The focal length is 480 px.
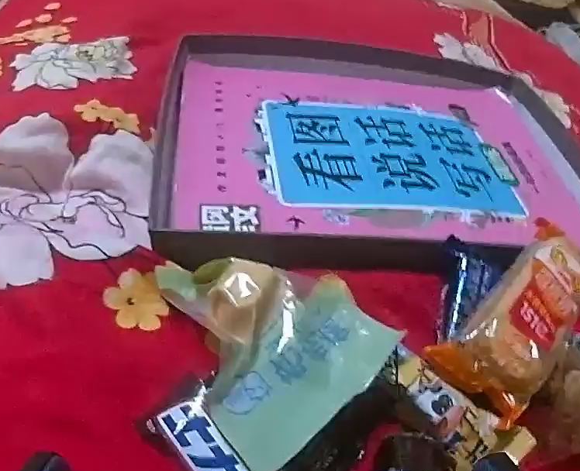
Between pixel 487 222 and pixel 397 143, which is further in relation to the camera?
pixel 397 143

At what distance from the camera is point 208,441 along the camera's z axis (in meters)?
0.145

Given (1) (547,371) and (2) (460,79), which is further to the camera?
(2) (460,79)

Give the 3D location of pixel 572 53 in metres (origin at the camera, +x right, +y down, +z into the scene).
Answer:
(0.912, -0.635, 1.296)

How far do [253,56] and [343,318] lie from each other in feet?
0.850

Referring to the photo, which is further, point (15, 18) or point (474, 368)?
point (15, 18)

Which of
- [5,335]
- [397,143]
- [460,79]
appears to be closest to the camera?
[5,335]

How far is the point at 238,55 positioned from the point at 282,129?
0.097 metres

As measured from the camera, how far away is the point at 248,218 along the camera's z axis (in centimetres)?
25.0

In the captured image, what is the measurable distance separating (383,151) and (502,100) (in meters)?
0.169

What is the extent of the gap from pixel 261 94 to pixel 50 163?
157mm

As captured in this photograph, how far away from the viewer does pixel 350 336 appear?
0.181m

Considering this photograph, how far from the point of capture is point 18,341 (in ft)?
0.566

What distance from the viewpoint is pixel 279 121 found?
0.323 m

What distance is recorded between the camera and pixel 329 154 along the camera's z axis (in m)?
0.302

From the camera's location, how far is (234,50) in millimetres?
364

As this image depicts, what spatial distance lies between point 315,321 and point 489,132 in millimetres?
264

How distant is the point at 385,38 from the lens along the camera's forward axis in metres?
0.481

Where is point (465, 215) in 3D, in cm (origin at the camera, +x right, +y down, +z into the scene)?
(10.7, -1.5, 27.9)

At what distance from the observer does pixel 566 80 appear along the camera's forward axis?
51.3 cm

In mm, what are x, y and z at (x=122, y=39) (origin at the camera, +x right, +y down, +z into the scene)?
(-137, -170, 362)

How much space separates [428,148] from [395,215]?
3.35 inches

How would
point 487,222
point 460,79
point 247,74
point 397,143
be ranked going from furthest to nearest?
point 460,79
point 247,74
point 397,143
point 487,222
